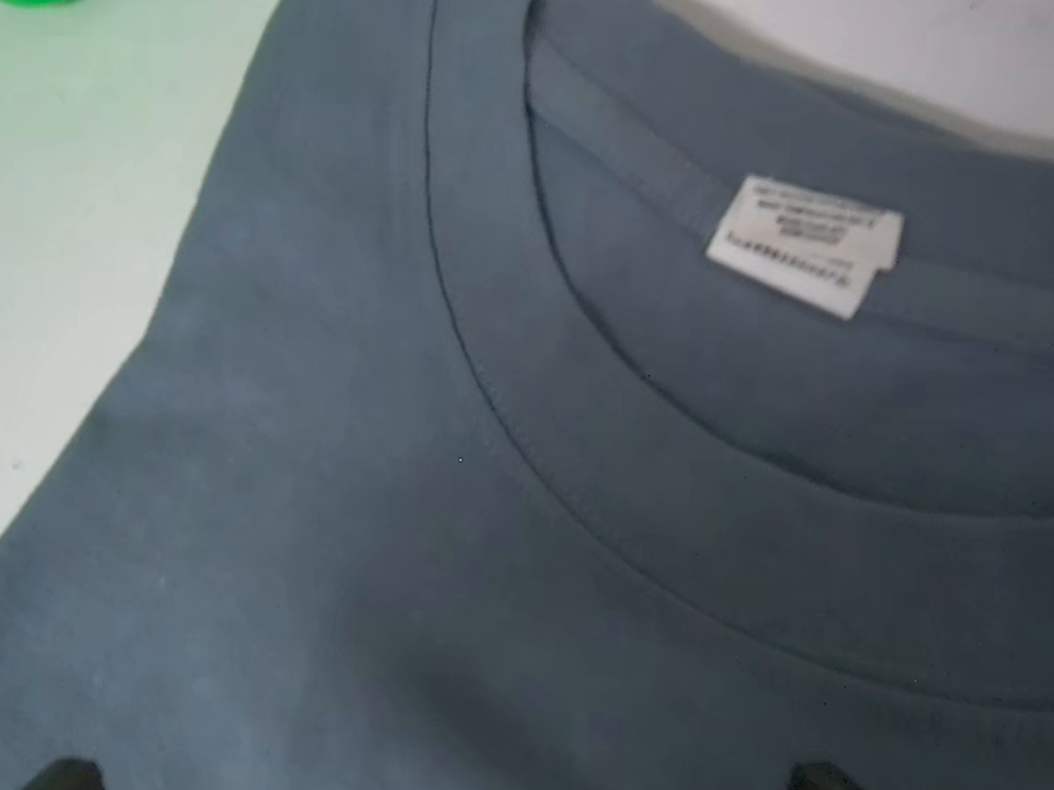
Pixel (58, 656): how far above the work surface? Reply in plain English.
Its height is 0.026m.
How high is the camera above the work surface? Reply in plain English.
It's 0.151m up.
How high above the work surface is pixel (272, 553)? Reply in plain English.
It's 0.016m up.
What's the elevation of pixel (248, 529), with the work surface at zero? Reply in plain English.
Its height is 0.016m.
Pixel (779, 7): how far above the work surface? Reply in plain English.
It's 0.000m up.
